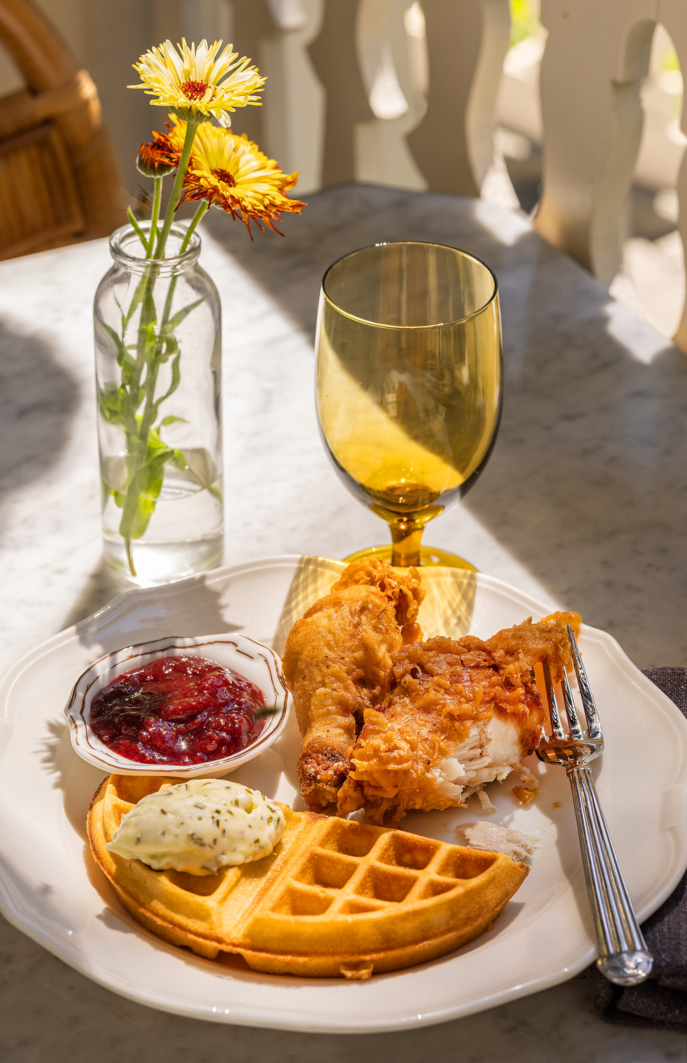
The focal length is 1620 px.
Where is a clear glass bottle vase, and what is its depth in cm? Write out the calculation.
Location: (157, 410)
Opposite edges: (145, 222), (164, 579)
Apparent size = √((164 − 145)² + (579 − 222)²) = 358 px
Physical size ≈ 16.6 cm
Distance = focal length × physical size ÷ apparent size = 1620 × 16.6 ÷ 358 = 75.1 cm
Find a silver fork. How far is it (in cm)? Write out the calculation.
Location: (594, 832)
Opposite edges: (569, 625), (626, 982)
Apparent size = √((626 − 569)² + (982 − 625)²) = 362 px
Physical size ≈ 13.5 cm
Distance = focal length × physical size ÷ apparent size = 1620 × 13.5 ÷ 362 = 60.4 cm
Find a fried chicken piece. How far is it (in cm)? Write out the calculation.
Location: (347, 667)
Opposite edges: (304, 800), (381, 562)
Apparent size = √((381 − 304)² + (800 − 562)²) = 250 px
Physical size ≈ 10.6 cm
Distance = focal length × physical size ÷ apparent size = 1620 × 10.6 ÷ 250 = 68.7 cm
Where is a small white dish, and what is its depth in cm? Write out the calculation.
Location: (176, 645)
Opposite edges: (69, 720), (284, 682)
Apparent size = √((284 − 69)² + (720 − 682)²) = 218 px
Physical size ≈ 9.3 cm
Distance = focal length × physical size ÷ apparent size = 1620 × 9.3 ÷ 218 = 69.1 cm
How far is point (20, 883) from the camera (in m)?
0.607
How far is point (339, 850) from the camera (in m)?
0.632
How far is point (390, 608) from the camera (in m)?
0.709
